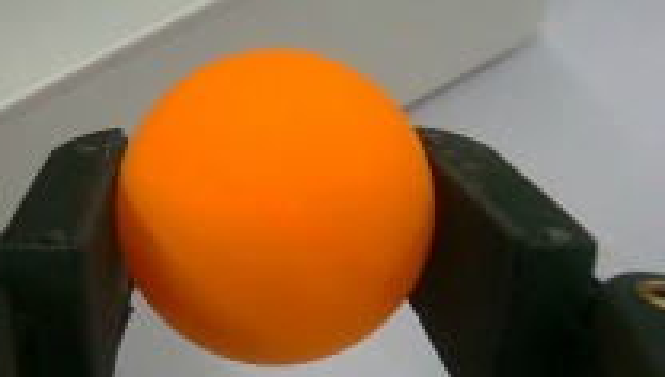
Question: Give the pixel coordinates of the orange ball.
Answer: <273, 231>

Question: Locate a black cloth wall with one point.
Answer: I can't find the black cloth wall in this picture.

